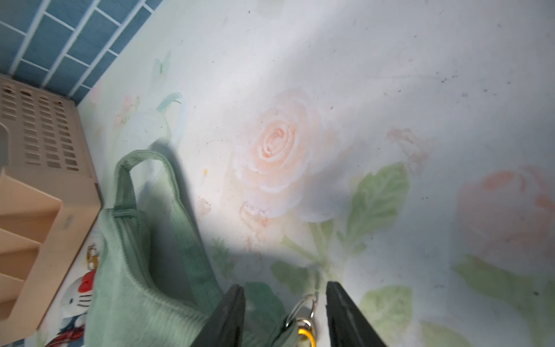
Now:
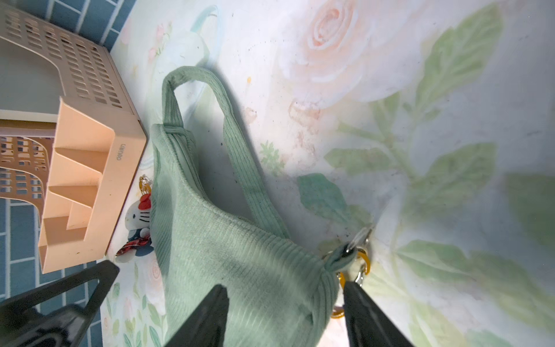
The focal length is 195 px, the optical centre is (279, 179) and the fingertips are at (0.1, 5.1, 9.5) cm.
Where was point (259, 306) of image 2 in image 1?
out of view
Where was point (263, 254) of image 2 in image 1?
out of view
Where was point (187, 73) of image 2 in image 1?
[141, 156]
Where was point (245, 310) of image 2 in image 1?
out of view
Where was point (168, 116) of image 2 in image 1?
[120, 199]
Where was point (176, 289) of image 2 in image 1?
out of view
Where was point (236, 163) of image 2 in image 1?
[185, 255]
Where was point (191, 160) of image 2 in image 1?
[138, 245]
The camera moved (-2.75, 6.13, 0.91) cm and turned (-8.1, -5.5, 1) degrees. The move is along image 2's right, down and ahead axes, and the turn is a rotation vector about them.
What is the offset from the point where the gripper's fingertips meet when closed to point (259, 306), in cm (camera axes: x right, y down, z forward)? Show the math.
Match in image 1: out of view, so can't triangulate
Estimated depth ≈ 13.6 cm
Right of the camera ≈ -1.4 cm
Down from the camera ≈ 8.3 cm
From the fingertips = (right, down, depth) − fingertips = (-1.4, 8.3, 13.6) − (0.1, 5.1, 9.5) = (-1.5, 3.2, 4.1) cm
Would closing now pinch that exact spot? no
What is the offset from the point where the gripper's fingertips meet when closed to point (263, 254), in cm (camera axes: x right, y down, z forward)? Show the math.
Match in image 1: out of view, so can't triangulate
Estimated depth ≈ 13.7 cm
Right of the camera ≈ -1.1 cm
Down from the camera ≈ 4.9 cm
From the fingertips = (right, down, depth) − fingertips = (-1.1, 4.9, 13.7) − (0.1, 5.1, 9.5) = (-1.2, -0.2, 4.2) cm
Would closing now pinch that exact spot? no
